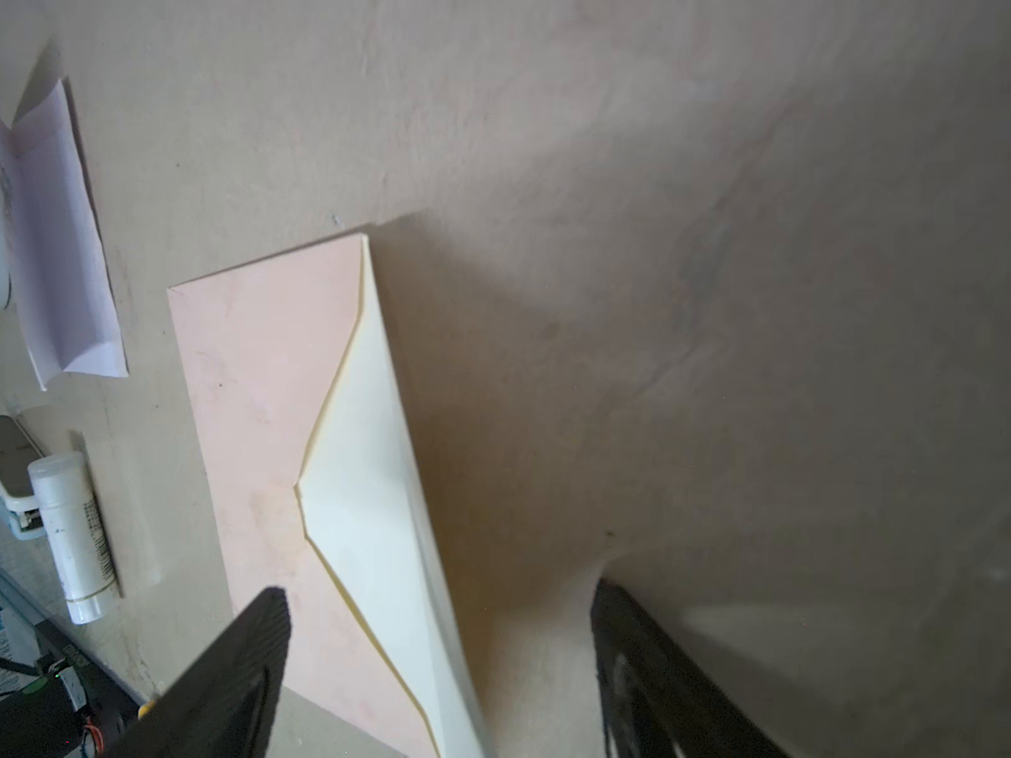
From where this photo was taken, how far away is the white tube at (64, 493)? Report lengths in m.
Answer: Its depth is about 0.252 m.
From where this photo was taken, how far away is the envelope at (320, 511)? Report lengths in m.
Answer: Its depth is about 0.147 m.
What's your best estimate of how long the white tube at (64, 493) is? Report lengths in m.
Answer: Around 0.097 m, longest side.
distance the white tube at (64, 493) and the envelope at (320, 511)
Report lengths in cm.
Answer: My estimate is 21.2 cm.
